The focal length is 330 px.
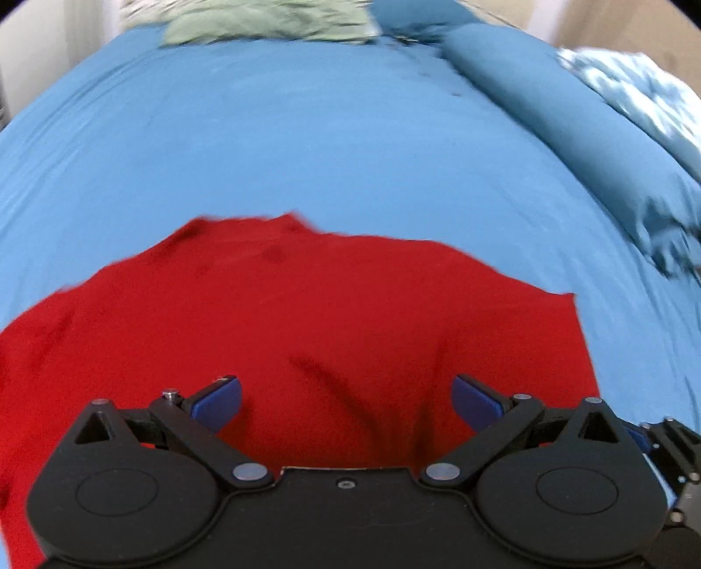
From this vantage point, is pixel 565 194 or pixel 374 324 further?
pixel 565 194

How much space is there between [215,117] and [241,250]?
0.846 feet

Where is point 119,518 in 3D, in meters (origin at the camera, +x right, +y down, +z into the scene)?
(-0.041, 0.039, 0.037)

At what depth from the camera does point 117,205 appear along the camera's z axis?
24.4 centimetres

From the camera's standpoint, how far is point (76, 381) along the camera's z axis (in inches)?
5.89

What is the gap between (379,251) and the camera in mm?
259

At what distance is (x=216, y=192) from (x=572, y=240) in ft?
1.42

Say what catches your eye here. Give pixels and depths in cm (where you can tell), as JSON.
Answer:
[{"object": "green pillow", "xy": [267, 22]}, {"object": "red garment", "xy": [306, 324], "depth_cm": 20.8}, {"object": "pale blue blanket", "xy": [635, 96]}, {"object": "blue bed sheet", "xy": [306, 145], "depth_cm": 34.8}, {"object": "rolled blue duvet", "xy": [582, 131], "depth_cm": 42.5}]

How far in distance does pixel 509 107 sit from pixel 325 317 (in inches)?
26.96

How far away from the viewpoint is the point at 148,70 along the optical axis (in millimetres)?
457

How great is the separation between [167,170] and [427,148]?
328mm

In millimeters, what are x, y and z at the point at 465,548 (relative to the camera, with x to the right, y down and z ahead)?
(19, 40, 39)

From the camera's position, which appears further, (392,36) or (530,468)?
(392,36)

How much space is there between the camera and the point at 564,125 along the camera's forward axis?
1.493 ft

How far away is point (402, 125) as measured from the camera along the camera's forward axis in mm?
434

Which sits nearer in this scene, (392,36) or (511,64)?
(511,64)

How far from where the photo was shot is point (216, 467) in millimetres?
59

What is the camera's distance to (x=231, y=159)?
30.9cm
